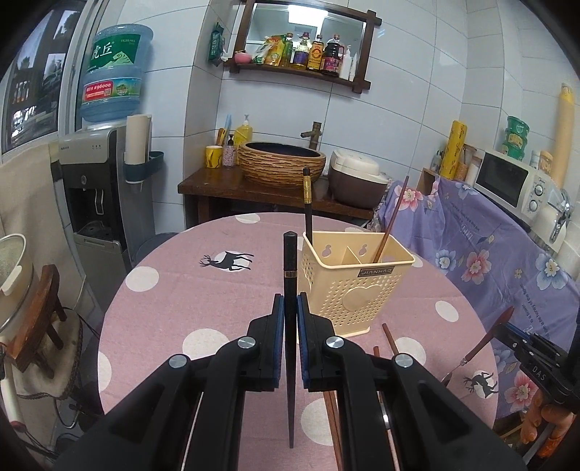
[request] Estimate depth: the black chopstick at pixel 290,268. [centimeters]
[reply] 10.7 centimeters
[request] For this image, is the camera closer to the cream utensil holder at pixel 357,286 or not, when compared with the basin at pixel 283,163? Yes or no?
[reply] yes
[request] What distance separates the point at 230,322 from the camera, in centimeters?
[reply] 31.6 centimeters
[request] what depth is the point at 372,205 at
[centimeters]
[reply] 83.5 centimeters
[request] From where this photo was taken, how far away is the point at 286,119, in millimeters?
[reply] 1060 millimeters
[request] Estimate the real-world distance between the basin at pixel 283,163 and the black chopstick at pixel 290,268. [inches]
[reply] 28.9 inches
